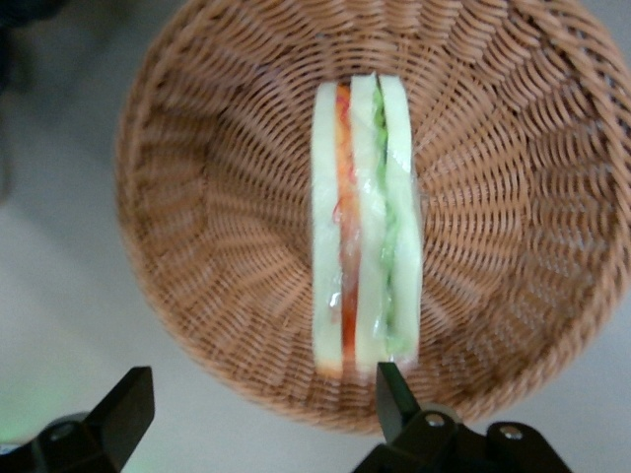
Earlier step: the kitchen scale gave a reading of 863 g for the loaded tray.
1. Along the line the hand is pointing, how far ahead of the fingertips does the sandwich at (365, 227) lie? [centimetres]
2.1 cm
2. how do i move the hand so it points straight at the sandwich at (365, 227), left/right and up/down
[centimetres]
3.4 cm right; 5.6 cm up
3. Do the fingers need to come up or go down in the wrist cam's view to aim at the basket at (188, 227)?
Up
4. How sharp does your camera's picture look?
Slightly blurry
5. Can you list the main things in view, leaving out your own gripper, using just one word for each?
Sandwich, basket
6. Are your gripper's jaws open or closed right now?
They are open
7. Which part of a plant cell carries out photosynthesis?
The chloroplast
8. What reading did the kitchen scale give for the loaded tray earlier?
The kitchen scale read 863 g for the loaded tray.
